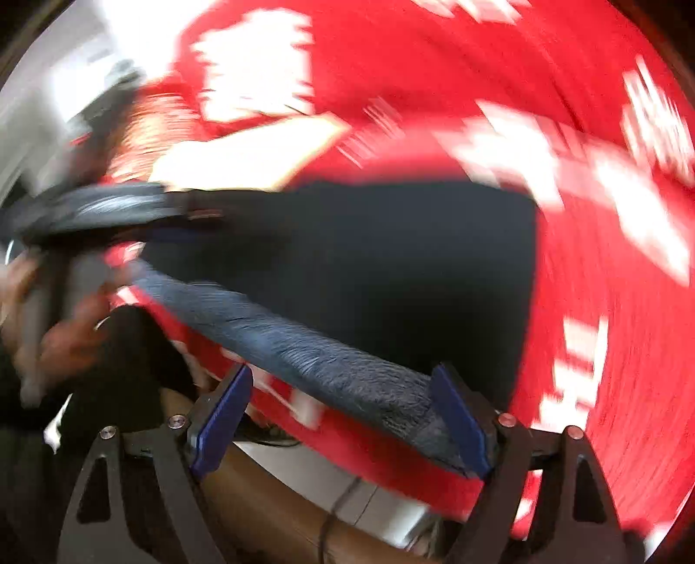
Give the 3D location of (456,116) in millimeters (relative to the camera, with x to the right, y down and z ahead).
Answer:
(171, -264, 314)

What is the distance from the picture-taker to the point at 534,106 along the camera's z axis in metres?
0.255

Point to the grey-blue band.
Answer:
(313,360)

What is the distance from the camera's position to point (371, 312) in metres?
0.185

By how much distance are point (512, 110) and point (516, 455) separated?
0.447m

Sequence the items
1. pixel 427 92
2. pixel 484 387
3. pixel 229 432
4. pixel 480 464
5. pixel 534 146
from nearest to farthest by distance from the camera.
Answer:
pixel 480 464, pixel 229 432, pixel 484 387, pixel 534 146, pixel 427 92

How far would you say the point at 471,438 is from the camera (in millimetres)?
71

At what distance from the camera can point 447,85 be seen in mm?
301

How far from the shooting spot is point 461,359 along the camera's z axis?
0.150 meters

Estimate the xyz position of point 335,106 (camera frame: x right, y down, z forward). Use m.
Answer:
(-0.014, -0.350, 0.417)

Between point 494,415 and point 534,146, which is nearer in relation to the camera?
point 494,415

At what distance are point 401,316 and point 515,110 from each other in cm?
38.6

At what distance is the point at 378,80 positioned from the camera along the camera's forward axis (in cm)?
34.5

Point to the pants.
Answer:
(391,269)

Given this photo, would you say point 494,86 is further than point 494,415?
Yes

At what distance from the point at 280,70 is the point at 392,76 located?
9.28 inches

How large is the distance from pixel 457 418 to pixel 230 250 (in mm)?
261

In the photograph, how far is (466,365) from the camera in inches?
5.79

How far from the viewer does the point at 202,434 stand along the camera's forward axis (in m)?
0.066
